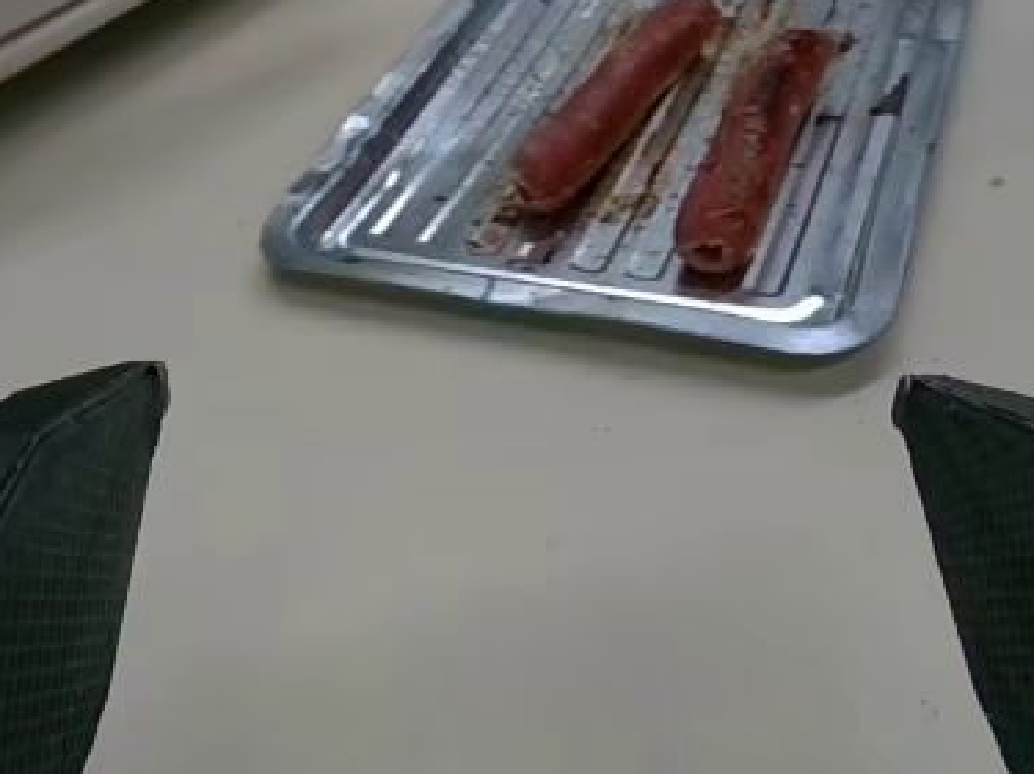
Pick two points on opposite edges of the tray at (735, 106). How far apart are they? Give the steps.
Actual size ≈ 14.5 cm
Opposite edges: (406, 51), (939, 140)
Apparent size = √((939 − 406)² + (140 − 51)²) = 540 px
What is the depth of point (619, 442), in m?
0.198
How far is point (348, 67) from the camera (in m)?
0.332
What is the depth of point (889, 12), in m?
0.296
